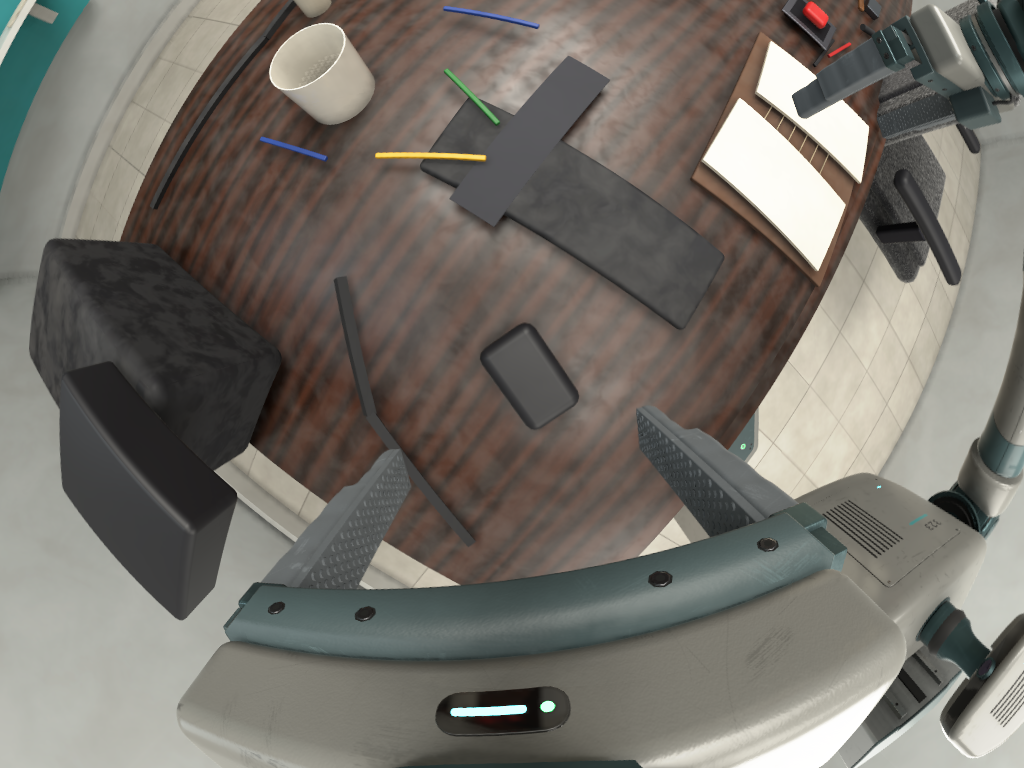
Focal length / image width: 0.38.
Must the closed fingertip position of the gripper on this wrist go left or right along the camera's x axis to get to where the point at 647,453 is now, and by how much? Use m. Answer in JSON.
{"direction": "right", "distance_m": 0.064}

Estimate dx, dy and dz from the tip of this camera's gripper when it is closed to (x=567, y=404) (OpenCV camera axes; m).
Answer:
(0.072, -0.007, 0.327)

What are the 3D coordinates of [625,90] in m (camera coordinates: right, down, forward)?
(0.176, -0.455, 0.463)

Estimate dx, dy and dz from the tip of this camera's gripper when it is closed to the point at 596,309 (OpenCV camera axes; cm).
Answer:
(11.6, -14.2, 33.2)

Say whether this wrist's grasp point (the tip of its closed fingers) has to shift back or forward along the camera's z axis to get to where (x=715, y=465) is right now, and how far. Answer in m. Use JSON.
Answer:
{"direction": "back", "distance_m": 0.087}

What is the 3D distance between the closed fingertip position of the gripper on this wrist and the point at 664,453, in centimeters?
7.7

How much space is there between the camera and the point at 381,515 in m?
0.16

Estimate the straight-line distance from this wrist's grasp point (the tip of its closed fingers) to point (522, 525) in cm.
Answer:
45.0

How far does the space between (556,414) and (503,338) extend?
0.13 m

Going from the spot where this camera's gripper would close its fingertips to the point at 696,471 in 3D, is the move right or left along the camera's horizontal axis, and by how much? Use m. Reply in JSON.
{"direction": "right", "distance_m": 0.060}

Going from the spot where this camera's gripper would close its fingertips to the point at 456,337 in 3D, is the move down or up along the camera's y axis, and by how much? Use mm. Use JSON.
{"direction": "up", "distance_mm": 102}

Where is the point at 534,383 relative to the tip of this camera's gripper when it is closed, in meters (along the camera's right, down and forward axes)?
(0.026, -0.036, 0.320)

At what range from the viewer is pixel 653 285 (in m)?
0.51

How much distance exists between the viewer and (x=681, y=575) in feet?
0.20

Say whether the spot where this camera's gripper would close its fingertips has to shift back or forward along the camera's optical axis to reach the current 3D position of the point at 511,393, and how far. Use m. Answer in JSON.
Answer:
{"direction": "forward", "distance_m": 0.325}

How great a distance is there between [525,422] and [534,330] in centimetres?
12.9

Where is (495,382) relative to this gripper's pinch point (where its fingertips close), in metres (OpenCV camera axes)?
(-0.027, -0.038, 0.329)

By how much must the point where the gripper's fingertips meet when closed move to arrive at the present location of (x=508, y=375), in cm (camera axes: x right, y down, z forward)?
(-0.9, -4.7, 31.8)

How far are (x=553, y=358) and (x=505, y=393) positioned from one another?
0.267 feet

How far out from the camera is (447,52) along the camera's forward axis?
451 mm
